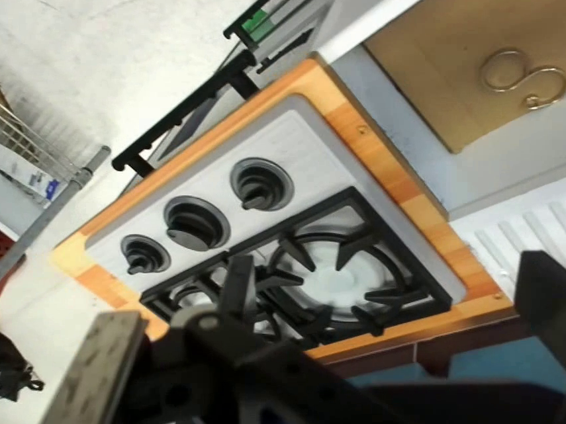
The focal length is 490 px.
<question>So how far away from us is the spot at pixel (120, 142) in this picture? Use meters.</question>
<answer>1.177</answer>
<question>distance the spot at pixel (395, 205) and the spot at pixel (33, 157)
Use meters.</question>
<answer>1.140</answer>
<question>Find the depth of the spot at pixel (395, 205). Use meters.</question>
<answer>0.378</answer>
